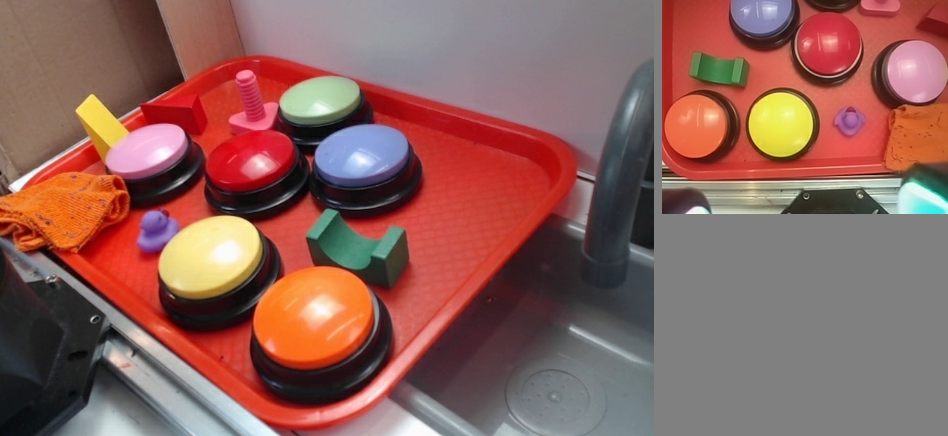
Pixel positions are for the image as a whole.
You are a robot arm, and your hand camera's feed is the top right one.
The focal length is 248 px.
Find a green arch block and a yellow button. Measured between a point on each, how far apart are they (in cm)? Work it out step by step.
Green arch block: at (719, 68), depth ≈ 28.4 cm
Yellow button: at (781, 121), depth ≈ 26.6 cm
Gap in the image plane ≈ 9.7 cm
Depth gap = 28.4 − 26.6 = 1.8 cm
Straight-line distance = √(gap in the image plane² + depth gap²) = √(9.7² + 1.8²) = 9.9 cm
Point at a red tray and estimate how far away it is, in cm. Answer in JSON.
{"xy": [678, 22], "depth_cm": 30.3}
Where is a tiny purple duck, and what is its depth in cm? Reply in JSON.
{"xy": [849, 120], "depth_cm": 27.8}
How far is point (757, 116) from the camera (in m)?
0.268
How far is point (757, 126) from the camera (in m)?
0.267
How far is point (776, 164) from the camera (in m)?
0.291
